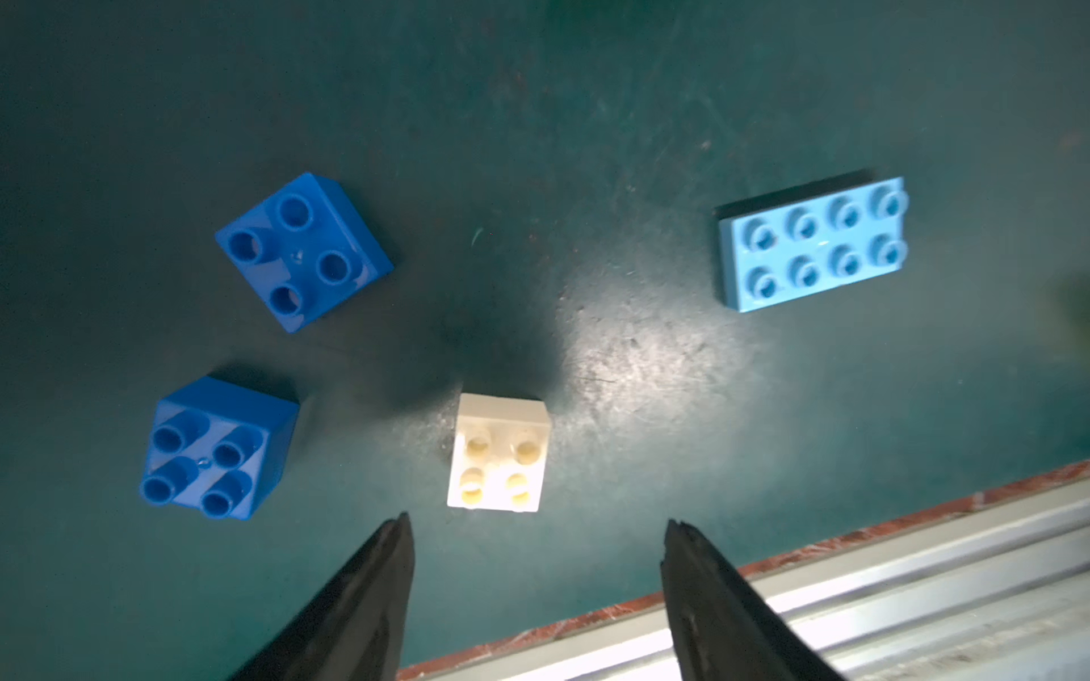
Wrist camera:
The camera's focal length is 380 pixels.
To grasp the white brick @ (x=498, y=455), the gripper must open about 3.0 centimeters.
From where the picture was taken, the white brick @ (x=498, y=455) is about 12.7 centimeters away.
